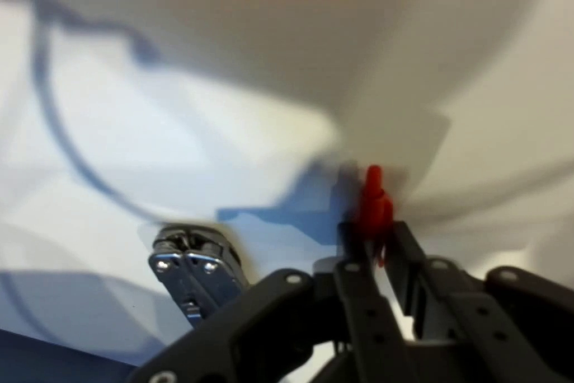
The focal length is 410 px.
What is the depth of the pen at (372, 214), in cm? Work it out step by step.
True size ≈ 1.4 cm
Edges: (356, 211), (392, 219)
Size in pixels = √((392 - 356)² + (219 - 211)²) = 37 px
Distance from the camera = focal length · true size / size in pixels = 410 · 1.4 / 37 = 15.5 cm
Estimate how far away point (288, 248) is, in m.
0.180
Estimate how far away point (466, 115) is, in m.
0.140
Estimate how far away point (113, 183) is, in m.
0.155
